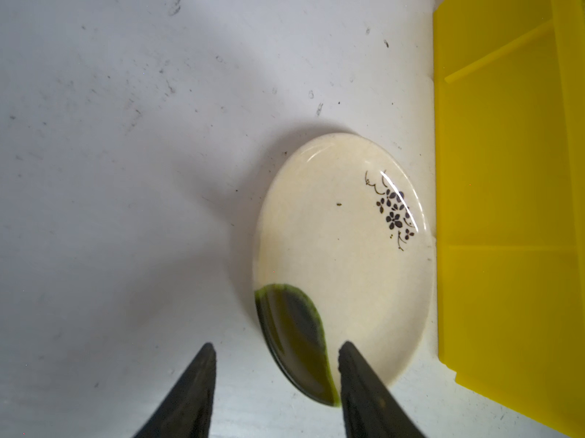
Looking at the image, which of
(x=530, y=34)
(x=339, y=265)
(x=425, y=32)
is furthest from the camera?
(x=425, y=32)

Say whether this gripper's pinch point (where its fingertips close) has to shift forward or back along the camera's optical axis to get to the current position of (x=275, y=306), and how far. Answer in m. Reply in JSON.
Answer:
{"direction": "forward", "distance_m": 0.035}

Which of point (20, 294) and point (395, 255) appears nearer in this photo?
point (20, 294)

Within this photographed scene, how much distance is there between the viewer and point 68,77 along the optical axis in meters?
0.096

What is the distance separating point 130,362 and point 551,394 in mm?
231

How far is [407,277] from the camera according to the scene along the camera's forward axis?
19.6cm

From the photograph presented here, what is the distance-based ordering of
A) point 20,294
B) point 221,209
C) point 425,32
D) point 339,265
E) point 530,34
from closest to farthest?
point 20,294
point 221,209
point 339,265
point 530,34
point 425,32

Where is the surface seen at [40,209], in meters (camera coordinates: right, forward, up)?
(-0.096, 0.088, 0.003)

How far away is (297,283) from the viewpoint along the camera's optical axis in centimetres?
14.5

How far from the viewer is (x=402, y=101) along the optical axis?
0.224 meters

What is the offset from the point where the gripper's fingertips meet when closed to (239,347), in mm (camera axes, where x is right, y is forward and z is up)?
(-20, 32, -13)

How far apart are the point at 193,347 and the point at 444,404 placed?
0.222 meters

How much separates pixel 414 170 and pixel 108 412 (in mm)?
249

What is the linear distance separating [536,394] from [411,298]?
3.19 inches

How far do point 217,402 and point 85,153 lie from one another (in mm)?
122

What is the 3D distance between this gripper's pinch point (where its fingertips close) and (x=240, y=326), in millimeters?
39

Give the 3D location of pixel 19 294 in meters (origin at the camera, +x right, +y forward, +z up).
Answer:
(-0.098, 0.082, -0.025)

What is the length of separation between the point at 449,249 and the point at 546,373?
3.52 inches

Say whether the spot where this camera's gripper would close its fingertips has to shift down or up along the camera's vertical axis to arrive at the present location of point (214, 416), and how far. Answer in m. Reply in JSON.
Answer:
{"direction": "down", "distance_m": 0.039}

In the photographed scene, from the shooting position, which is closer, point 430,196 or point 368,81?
point 368,81

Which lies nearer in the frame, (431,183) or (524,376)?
(524,376)

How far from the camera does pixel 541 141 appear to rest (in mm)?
176

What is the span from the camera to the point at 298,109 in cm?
16.1

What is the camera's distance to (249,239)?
0.134 metres

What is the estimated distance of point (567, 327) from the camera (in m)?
0.157

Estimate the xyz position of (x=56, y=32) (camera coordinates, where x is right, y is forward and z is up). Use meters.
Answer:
(-0.099, 0.095, 0.073)

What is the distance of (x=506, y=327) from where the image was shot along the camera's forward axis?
0.596ft
